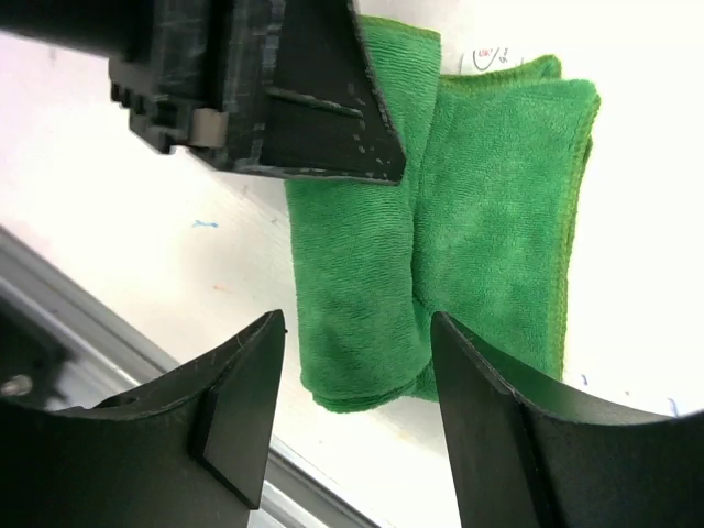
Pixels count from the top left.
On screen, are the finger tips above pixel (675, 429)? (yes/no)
Yes.
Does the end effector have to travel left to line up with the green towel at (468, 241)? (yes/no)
no
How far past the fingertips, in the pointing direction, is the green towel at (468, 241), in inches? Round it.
Around 2 inches to go.
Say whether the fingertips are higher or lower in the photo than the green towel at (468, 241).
The fingertips are lower in the photo.
